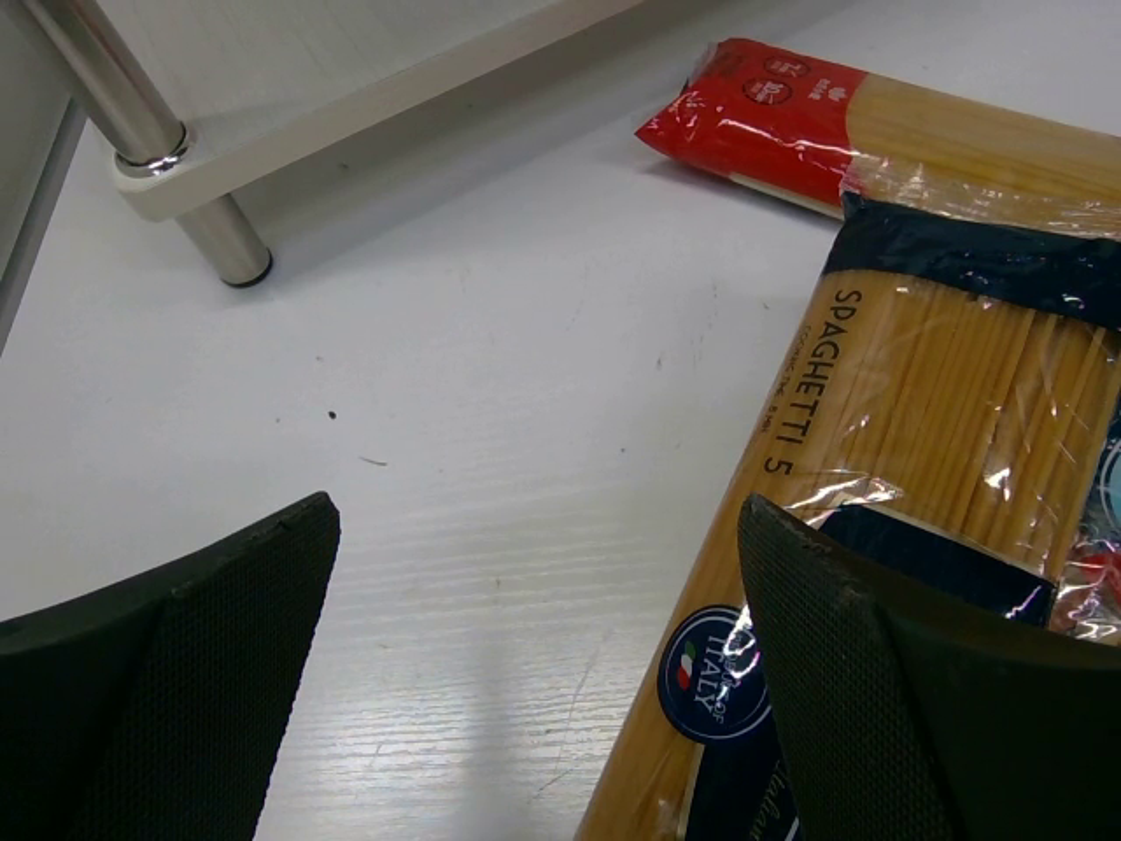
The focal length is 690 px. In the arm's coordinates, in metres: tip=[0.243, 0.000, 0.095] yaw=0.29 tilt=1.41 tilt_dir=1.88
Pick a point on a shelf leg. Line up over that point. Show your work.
Shelf leg: at (72, 34)
Going straight down, the gripper lands at: (567, 615)
Gap right in the picture ≈ -0.148 m
Gap up in the picture ≈ 0.153 m
Picture right, in the arm's axes = (cos(yaw), sin(yaw)) = (cos(0.29), sin(0.29)) = (0.958, 0.286)
Picture up, in the arm's axes = (-sin(yaw), cos(yaw)) = (-0.286, 0.958)
Move = gap right × picture right + gap up × picture up = -0.148 × (0.958, 0.286) + 0.153 × (-0.286, 0.958) = (-0.186, 0.104) m
Target = tip + move = (0.243, 0.000) + (-0.186, 0.104) = (0.057, 0.104) m
Length of the move = √((-0.186)² + 0.104²) = 0.213 m
Already lined up (within 0.02 m)? 0.213 ≥ 0.02, so no
